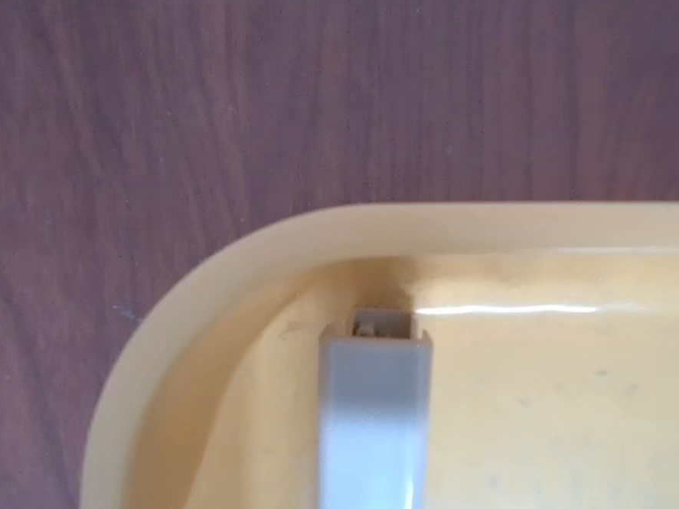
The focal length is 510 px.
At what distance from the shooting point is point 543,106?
14.5 cm

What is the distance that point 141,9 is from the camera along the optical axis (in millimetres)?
163

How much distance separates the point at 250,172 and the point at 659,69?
124 mm

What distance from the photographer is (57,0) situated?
6.58 inches

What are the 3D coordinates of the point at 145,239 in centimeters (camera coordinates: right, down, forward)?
(-5.9, -0.4, 16.9)

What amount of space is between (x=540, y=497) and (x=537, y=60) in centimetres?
12.6

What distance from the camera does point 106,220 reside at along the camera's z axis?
0.170 m

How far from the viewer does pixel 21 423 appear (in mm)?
181

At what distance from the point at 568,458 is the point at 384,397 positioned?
72mm

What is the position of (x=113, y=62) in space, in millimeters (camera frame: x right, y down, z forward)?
(-66, -53, 166)

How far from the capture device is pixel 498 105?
147mm

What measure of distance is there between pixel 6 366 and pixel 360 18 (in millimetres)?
152

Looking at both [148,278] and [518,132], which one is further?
[148,278]

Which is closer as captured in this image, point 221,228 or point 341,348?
point 341,348

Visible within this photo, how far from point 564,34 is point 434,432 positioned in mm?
118

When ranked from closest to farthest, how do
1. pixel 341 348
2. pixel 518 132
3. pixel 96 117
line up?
pixel 341 348 → pixel 518 132 → pixel 96 117

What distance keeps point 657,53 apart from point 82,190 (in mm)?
176

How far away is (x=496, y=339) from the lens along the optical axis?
0.152 m

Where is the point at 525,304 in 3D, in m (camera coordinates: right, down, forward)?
(0.057, 0.014, 0.149)

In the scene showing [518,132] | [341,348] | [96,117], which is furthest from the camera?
[96,117]

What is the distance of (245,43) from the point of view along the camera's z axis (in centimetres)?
15.9

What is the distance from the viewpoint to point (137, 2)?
16.3cm

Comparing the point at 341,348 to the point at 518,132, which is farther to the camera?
the point at 518,132
